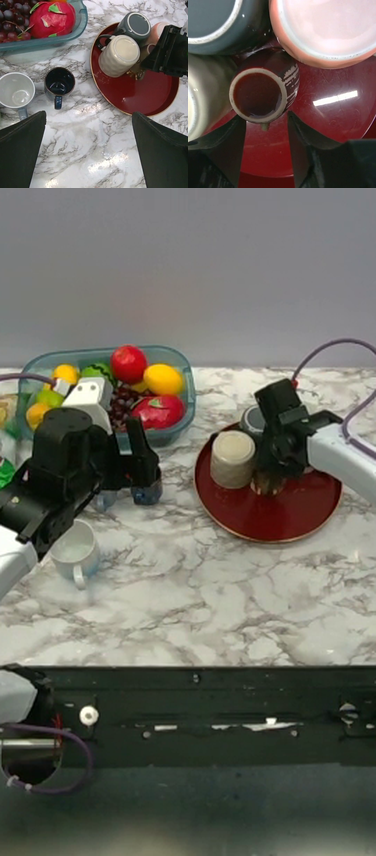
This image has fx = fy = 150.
the pink mug @ <334, 27> range from camera (millimetres): 89
depth to the grey mug @ <197, 19> (millimetres): 93
lens-to-small brown mug @ <260, 94> distance (millimetres): 111
the spot at <189, 156> depth (millimetres): 47
depth at the spot at <326, 100> (millimetres): 196
